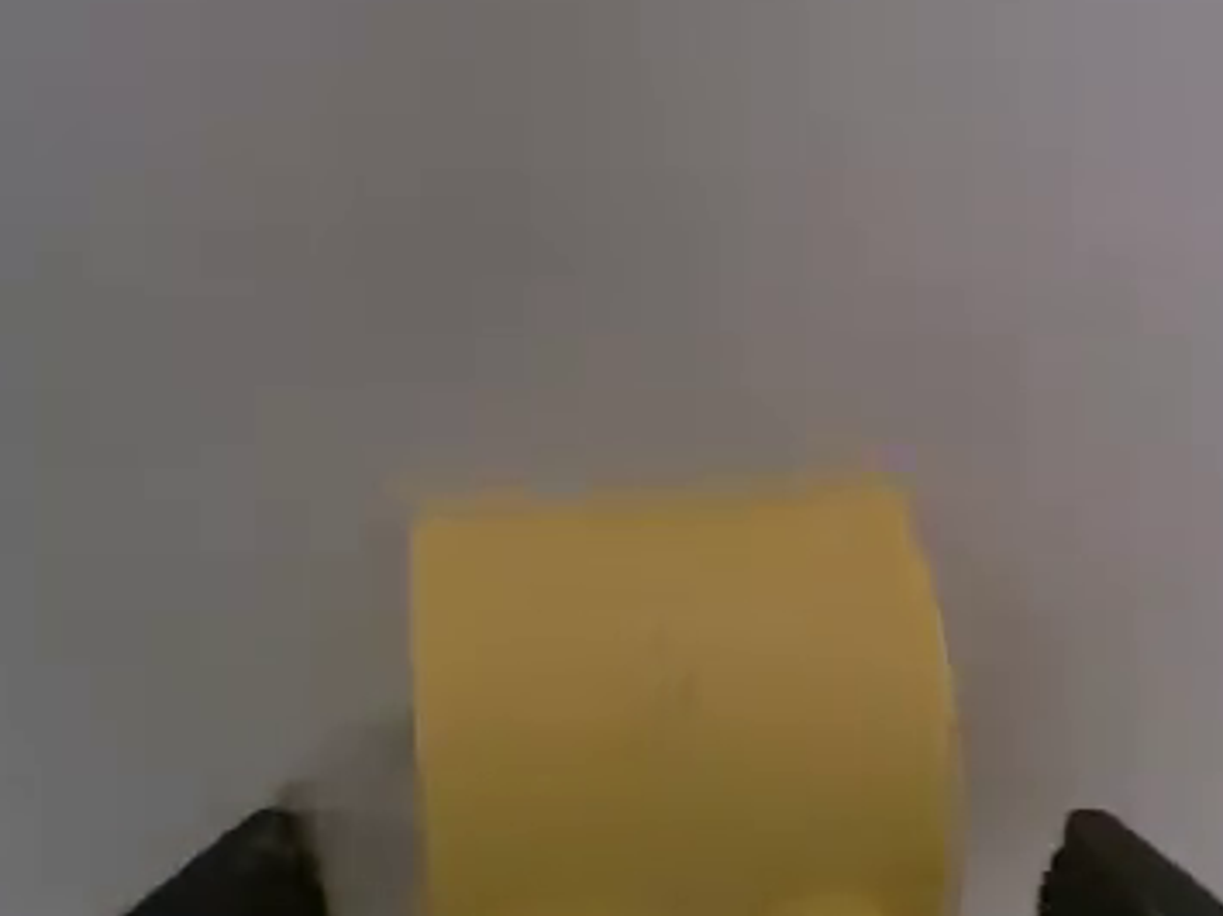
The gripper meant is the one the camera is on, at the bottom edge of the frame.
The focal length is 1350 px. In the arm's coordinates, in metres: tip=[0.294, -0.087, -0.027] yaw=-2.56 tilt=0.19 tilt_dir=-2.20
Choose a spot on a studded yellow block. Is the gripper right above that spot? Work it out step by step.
Studded yellow block: at (683, 752)
Going straight down, the gripper lands at: (677, 890)
Gap right in the picture ≈ -0.002 m
Gap up in the picture ≈ 0.022 m
Picture right, in the arm's axes = (cos(yaw), sin(yaw)) = (cos(-2.56), sin(-2.56)) = (-0.836, -0.549)
Picture up, in the arm's axes = (-sin(yaw), cos(yaw)) = (0.549, -0.836)
Move = gap right × picture right + gap up × picture up = -0.002 × (-0.836, -0.549) + 0.022 × (0.549, -0.836) = (0.014, -0.017) m
Target = tip + move = (0.294, -0.087) + (0.014, -0.017) = (0.308, -0.104) m
Length of the move = √(0.014² + (-0.017)²) = 0.022 m
Lined up (within 0.02 m)? 0.022 ≥ 0.02, so no
